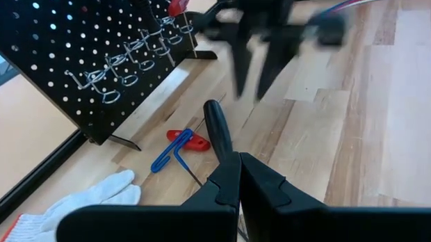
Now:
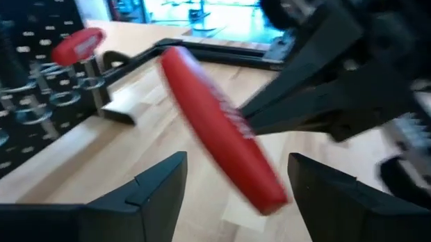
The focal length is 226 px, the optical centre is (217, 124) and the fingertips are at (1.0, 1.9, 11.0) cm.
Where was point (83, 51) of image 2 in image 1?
[182, 5]
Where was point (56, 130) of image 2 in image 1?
[172, 62]
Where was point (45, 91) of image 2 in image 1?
[165, 35]
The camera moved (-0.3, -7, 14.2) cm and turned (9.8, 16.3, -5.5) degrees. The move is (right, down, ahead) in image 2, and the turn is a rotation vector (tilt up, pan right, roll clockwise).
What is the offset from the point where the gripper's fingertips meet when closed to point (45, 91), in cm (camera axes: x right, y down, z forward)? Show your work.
In image 1: (165, 35)
Lens distortion: small
Corrected for the turn = (165, 35) rotated by (-9.8, -16.3, 5.5) degrees = (104, 63)
Parallax in x = 104 − 45 = 59 px
Pixels from centre = 104 − 217 = -113 px
Depth = (focal length × move right − pixels from centre × move ahead) ÷ parallax = (226 × (-0.3) − (-113) × 14.2) ÷ 59 = (-67.8 − (-1604.6)) ÷ 59 = 1536.8 ÷ 59 = 26.0 cm
Right of the camera ≈ -20.1 cm
Down from the camera ≈ -3.9 cm
From the fingertips = (right, down, depth) − fingertips = (-20.1, -3.9, 26.0) − (1.0, 1.9, 11.0) = (-21.1, -5.8, 15.0) cm
If I closed now, would that point be between the fingertips? no
